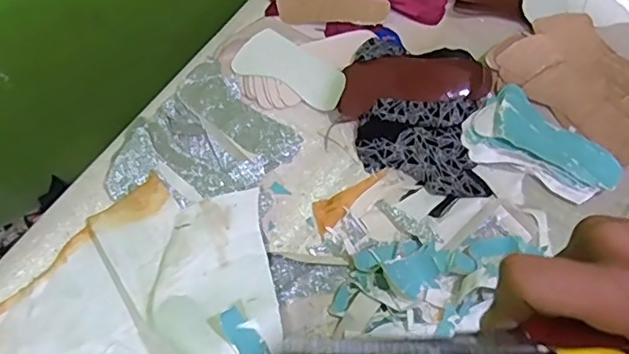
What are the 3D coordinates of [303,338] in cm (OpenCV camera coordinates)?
(-1.2, 18.6, 66.6)

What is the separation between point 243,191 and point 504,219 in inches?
12.68

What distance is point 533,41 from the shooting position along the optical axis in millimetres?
783

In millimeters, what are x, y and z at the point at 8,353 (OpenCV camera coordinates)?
(-349, 201, 662)

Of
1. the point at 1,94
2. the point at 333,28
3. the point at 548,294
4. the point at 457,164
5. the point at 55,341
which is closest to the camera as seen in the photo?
the point at 548,294

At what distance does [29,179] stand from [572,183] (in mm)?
1256

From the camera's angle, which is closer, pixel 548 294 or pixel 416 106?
pixel 548 294

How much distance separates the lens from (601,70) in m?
0.762

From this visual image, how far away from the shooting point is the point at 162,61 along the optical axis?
1259 millimetres

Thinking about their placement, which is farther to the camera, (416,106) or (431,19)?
(431,19)

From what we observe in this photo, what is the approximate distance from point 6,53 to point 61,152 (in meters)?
0.363

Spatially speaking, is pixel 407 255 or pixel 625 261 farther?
pixel 407 255

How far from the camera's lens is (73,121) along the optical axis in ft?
4.427

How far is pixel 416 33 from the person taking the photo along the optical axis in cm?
84.0

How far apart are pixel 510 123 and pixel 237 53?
14.72 inches

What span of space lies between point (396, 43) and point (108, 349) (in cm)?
54.7

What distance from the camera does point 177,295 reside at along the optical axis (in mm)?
633

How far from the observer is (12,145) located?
1.327 meters

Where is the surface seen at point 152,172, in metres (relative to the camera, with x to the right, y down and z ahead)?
(-0.202, -0.005, 0.722)

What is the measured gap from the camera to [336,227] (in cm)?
71.5

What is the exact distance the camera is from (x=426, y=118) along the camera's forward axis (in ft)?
2.477

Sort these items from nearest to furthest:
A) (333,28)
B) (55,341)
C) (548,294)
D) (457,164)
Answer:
(548,294), (55,341), (457,164), (333,28)

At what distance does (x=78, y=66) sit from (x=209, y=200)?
2.198ft
